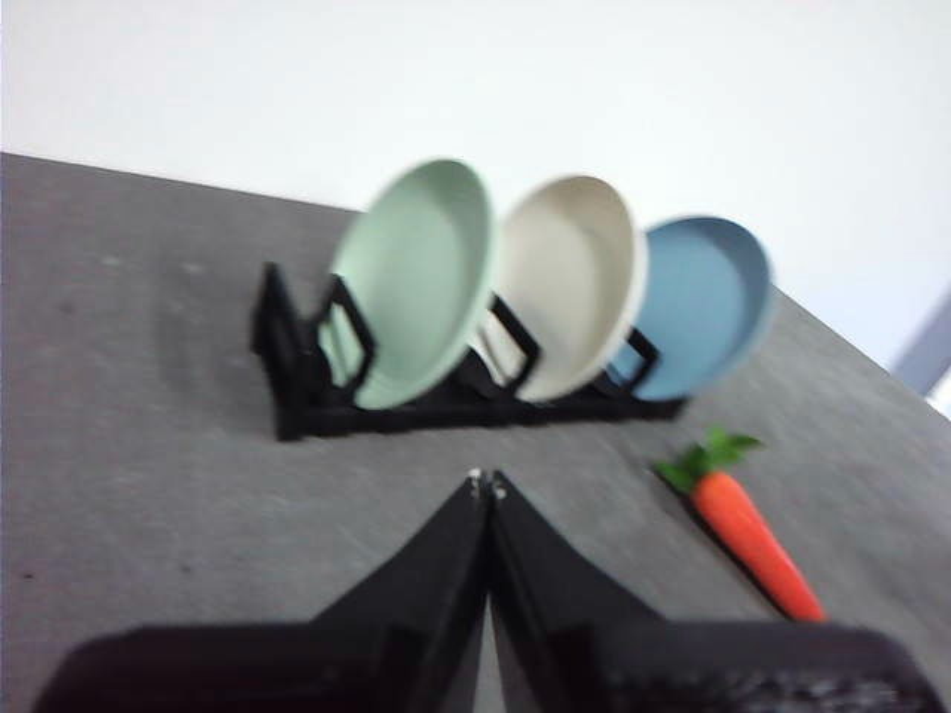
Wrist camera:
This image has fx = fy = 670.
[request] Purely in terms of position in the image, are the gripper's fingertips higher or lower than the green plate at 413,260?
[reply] lower
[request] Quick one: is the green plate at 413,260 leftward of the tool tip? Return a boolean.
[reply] true
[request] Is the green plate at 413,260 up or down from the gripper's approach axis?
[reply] down
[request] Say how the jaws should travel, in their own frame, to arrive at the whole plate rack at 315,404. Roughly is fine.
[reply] 12 centimeters to the left; 13 centimeters down; 33 centimeters forward
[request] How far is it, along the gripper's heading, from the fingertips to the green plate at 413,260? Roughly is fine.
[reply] 43 centimeters
